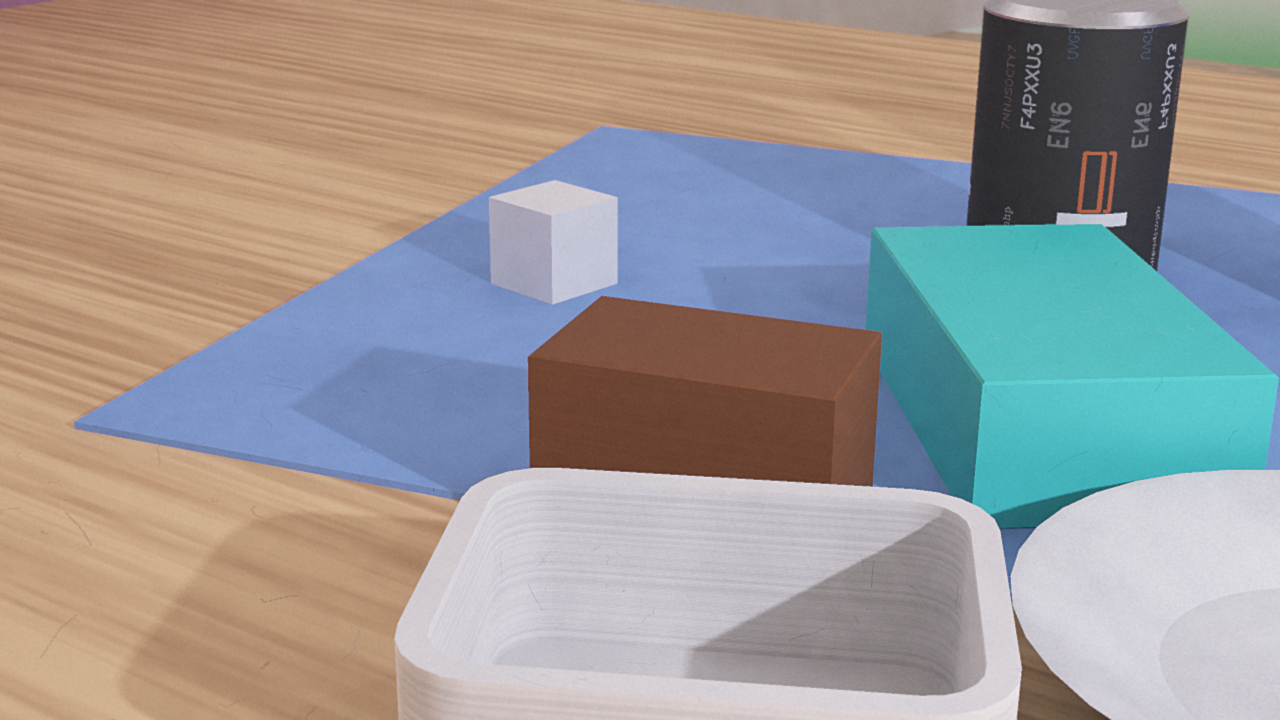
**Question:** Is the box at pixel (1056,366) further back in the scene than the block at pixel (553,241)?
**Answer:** No

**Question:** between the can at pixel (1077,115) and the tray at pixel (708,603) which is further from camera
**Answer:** The can

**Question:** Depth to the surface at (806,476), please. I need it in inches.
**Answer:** 17.0 inches

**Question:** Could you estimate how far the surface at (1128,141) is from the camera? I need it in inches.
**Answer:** 24.4 inches

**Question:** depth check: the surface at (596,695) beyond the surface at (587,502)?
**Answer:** No

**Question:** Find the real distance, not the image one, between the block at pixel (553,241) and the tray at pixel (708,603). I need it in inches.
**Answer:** 10.1 inches

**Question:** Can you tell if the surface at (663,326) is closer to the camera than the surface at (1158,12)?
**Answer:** Yes

